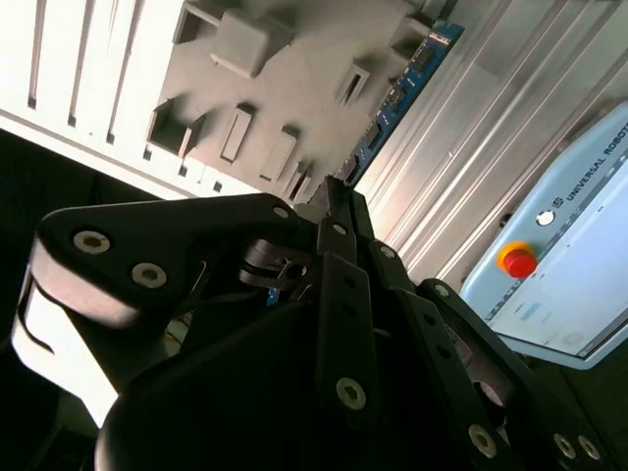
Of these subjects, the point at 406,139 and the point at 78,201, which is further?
the point at 78,201

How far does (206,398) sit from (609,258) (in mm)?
483

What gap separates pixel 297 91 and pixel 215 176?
128 mm

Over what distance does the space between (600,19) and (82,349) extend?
426 mm

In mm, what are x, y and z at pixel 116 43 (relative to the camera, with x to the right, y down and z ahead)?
(-181, -173, 353)

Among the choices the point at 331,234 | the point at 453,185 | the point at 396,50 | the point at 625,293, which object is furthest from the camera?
the point at 625,293

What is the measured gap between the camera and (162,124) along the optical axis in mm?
368

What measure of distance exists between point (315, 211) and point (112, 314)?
81 millimetres

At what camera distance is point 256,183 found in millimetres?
411

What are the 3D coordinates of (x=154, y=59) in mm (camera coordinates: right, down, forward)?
(-147, -161, 358)

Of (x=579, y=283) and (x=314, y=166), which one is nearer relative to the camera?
(x=314, y=166)

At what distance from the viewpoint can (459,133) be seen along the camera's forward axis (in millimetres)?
379

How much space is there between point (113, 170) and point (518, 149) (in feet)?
1.388

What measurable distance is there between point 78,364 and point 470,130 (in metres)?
0.383

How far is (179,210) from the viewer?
0.093 metres

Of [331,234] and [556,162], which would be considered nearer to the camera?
[331,234]

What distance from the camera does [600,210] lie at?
374mm

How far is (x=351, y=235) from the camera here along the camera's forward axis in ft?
0.406

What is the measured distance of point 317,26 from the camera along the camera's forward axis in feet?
1.088

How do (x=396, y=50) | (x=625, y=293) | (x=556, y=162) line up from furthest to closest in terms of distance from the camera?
1. (x=625, y=293)
2. (x=556, y=162)
3. (x=396, y=50)

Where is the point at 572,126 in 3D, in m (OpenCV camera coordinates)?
(0.248, -0.102, 0.368)

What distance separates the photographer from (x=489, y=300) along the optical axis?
16.94 inches

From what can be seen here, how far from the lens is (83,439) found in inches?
77.70
